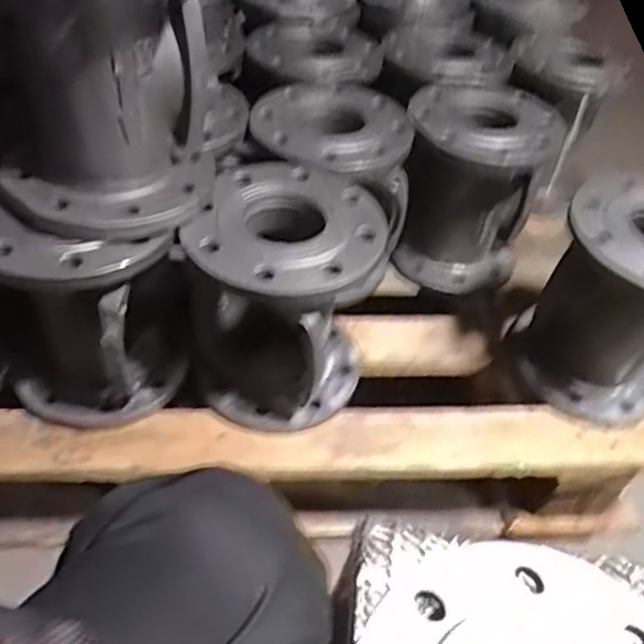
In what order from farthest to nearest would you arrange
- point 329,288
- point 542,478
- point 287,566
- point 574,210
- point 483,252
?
point 483,252 > point 542,478 > point 574,210 > point 329,288 > point 287,566

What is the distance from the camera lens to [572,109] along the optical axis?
0.898m

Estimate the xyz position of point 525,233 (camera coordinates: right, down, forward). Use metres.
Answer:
(0.301, -0.131, 0.917)

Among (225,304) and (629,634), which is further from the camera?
(225,304)

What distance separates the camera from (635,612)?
0.338 m

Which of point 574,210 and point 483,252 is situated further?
point 483,252

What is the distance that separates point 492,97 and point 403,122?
130 millimetres

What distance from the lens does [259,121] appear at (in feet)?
2.375

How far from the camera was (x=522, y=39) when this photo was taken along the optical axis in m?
0.897

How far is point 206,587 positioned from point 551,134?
2.117 feet

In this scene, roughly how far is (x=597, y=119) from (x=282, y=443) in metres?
0.686

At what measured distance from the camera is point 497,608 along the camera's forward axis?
1.066 ft

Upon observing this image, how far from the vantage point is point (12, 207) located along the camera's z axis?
571mm

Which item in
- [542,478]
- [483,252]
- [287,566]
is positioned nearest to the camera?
[287,566]

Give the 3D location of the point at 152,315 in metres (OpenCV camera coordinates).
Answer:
(-0.182, -0.007, 0.667)

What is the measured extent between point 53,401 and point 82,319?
0.166 meters

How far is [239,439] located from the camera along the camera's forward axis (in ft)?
2.208

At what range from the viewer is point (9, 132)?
775mm

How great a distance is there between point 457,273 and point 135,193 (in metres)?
0.464

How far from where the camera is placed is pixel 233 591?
0.993 feet

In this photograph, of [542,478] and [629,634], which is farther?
[542,478]

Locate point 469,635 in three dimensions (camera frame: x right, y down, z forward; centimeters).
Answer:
(7.5, 15.9, 31.5)

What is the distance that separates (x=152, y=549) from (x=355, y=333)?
501mm
